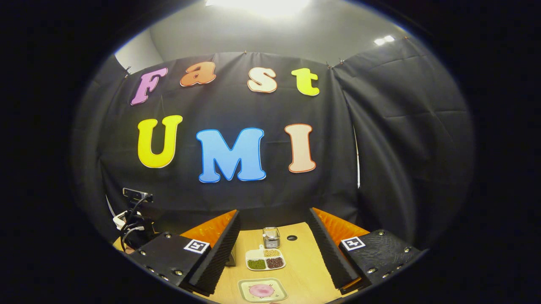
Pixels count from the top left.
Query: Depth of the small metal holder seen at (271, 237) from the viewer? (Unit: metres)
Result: Maybe 0.51 metres.
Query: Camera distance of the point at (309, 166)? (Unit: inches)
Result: Somewhere near 29 inches.
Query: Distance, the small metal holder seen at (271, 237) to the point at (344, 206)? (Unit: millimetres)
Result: I'd say 555 millimetres.
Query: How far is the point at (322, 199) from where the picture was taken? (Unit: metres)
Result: The camera is 0.77 metres from the point at (322, 199).
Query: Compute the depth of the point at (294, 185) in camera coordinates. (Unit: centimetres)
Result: Roughly 73 centimetres from the viewpoint.
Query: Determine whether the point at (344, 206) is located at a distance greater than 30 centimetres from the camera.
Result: Yes.
